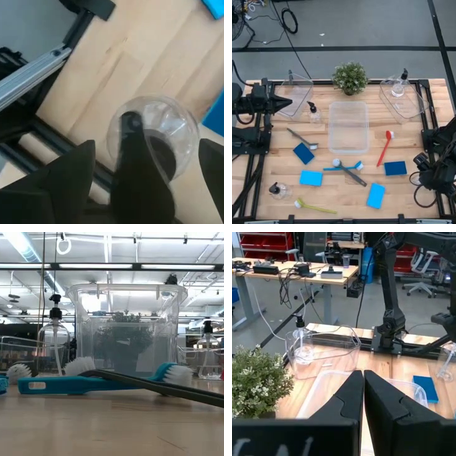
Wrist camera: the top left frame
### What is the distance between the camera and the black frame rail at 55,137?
Close to 28 centimetres.

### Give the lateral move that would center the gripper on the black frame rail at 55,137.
About 11 centimetres to the left, I think.

